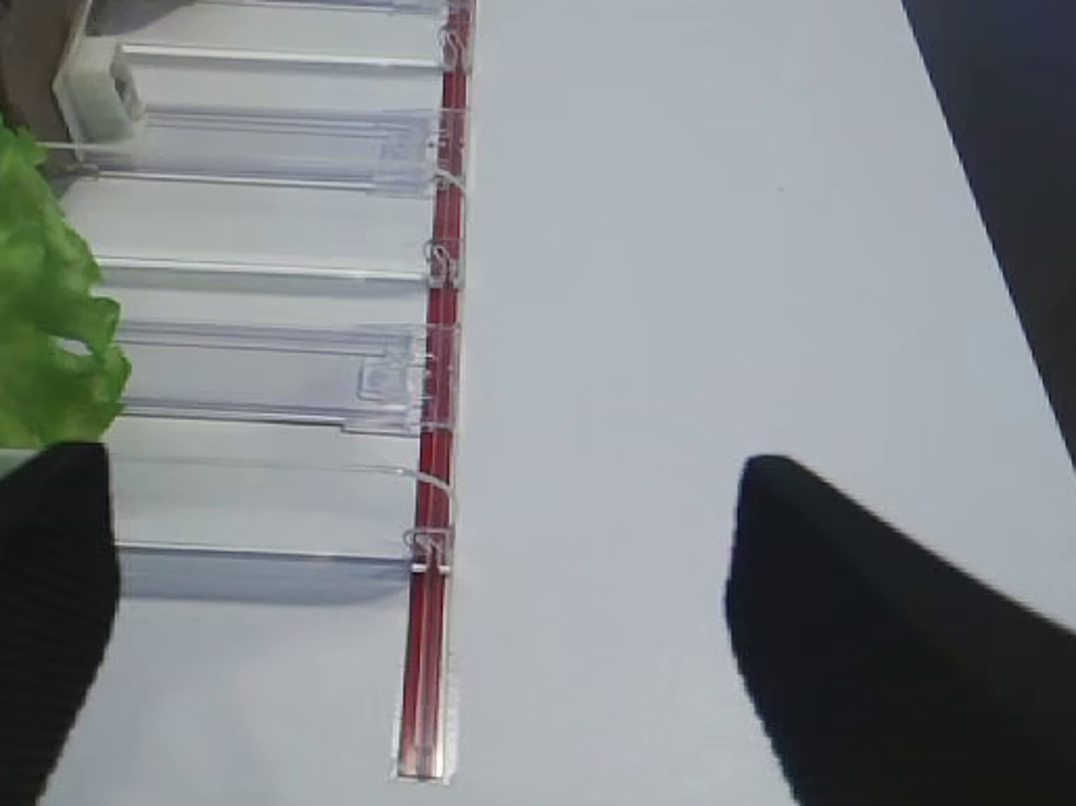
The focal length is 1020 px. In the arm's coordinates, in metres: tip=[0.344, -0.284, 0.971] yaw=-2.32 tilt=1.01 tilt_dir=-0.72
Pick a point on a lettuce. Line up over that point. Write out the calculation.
Lettuce: pixel (5, 324)
Where the gripper would land: (462, 791)
Gap right in the picture ≈ -0.119 m
Gap up in the picture ≈ 0.103 m
Picture right, in the arm's axes = (cos(yaw), sin(yaw)) = (cos(-2.32), sin(-2.32)) = (-0.681, -0.732)
Picture up, in the arm's axes = (-sin(yaw), cos(yaw)) = (0.732, -0.681)
Move = gap right · picture right + gap up · picture up = -0.119 · (-0.681, -0.732) + 0.103 · (0.732, -0.681) = (0.156, 0.017) m
New position = tip + move = (0.344, -0.284) + (0.156, 0.017) = (0.500, -0.267) m
Length of the move = √(0.156² + 0.017²) = 0.157 m
Lined up before moving (within 0.02 m)? 0.157 ≥ 0.02, so no
